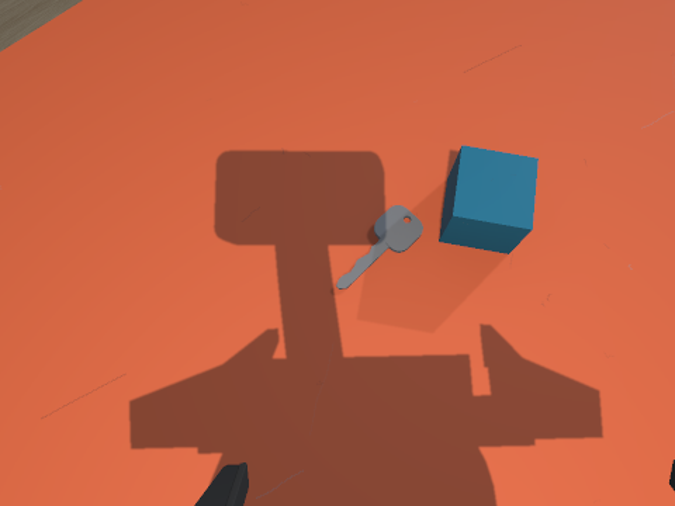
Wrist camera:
Looking at this photo, is the cube seen at column 490, row 200 or the spot at pixel column 79, row 114 farther from where the picture was taken? -> spot at pixel column 79, row 114
is the camera less than 0.11 m away from the key seen at column 388, row 238 -> no
How far does the cube seen at column 490, row 200 sit from the key seen at column 388, row 238? Give it in m. -> 0.056
Guess how far the spot at pixel column 62, row 186 is from the lens. Give it in m. -> 0.293
Give me the range from the camera to the spot at pixel column 393, row 162. Give it in m. -> 0.298
Range to the spot at pixel column 248, row 373? Give it in m. -> 0.264
